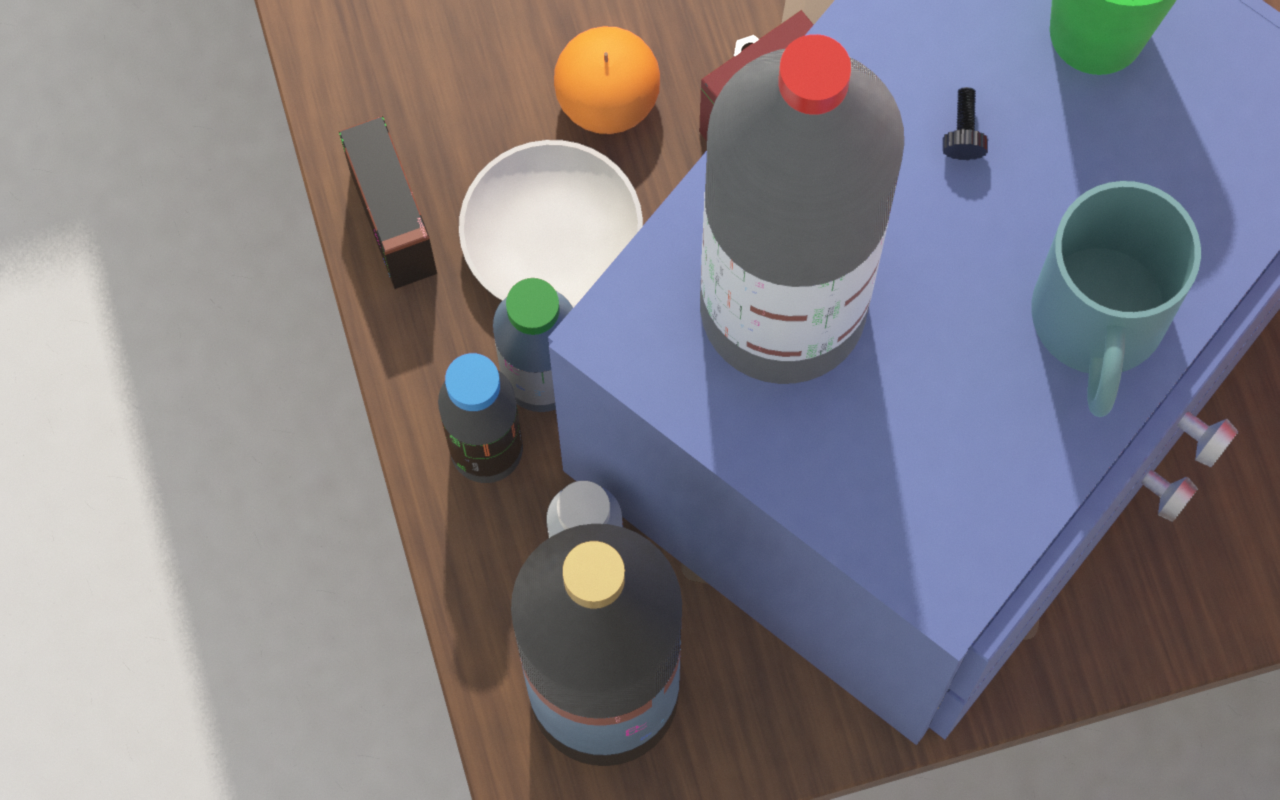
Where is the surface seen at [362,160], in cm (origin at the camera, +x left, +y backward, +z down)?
(16.6, -171.0, -14.4)

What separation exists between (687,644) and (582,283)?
234 millimetres

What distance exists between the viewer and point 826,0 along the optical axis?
181.3 centimetres

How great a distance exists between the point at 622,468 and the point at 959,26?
0.309m

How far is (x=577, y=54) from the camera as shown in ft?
5.719

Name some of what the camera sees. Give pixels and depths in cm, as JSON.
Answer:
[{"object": "bolt", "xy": [965, 132], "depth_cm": 149.8}]

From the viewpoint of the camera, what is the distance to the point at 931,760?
1.674 m

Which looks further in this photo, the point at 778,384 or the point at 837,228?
the point at 778,384

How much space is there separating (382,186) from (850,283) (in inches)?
17.30

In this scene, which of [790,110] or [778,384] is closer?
[790,110]

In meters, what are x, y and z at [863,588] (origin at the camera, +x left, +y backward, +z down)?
(-0.114, -1.452, 0.096)

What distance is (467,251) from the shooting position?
5.707 ft

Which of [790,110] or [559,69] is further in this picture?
[559,69]

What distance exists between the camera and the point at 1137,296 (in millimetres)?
1491

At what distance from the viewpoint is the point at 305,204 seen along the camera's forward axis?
259.5 cm

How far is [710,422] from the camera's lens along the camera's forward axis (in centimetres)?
147.7

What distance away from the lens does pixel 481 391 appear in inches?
62.68

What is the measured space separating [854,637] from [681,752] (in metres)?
0.170
